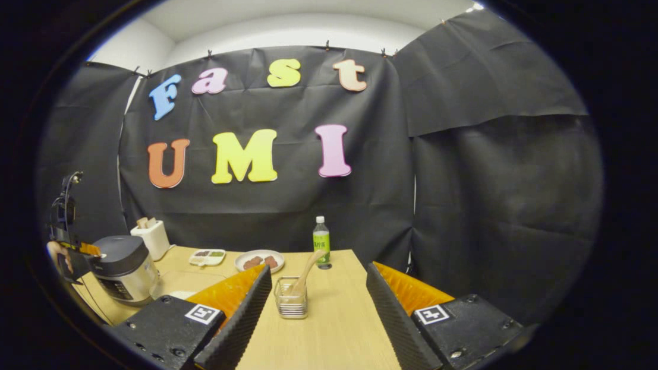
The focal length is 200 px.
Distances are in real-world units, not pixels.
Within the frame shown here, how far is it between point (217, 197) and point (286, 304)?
0.725 m

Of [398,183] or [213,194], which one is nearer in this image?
[213,194]

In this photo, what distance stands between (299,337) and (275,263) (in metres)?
0.395

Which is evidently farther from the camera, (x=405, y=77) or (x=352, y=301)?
(x=405, y=77)

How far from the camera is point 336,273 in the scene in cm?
60.1

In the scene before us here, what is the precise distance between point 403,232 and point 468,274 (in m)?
0.473

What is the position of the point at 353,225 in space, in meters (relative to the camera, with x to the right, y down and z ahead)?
(0.129, 0.241, 0.970)

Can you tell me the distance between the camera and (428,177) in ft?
2.924

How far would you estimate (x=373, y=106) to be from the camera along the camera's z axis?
3.154 ft

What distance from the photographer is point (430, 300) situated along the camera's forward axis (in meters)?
0.077

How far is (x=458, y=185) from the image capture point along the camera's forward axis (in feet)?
2.350

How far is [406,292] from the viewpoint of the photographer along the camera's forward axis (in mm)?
91

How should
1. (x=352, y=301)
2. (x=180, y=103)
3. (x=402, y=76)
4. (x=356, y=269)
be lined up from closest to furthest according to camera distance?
(x=352, y=301)
(x=356, y=269)
(x=180, y=103)
(x=402, y=76)

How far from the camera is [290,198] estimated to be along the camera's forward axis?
2.974ft

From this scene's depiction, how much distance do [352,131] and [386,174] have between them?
30.8 cm

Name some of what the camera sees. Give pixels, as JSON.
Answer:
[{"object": "desk", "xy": [329, 343]}]

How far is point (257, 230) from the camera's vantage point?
880 mm

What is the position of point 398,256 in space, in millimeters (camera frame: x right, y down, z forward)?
(421, 474, 1014)
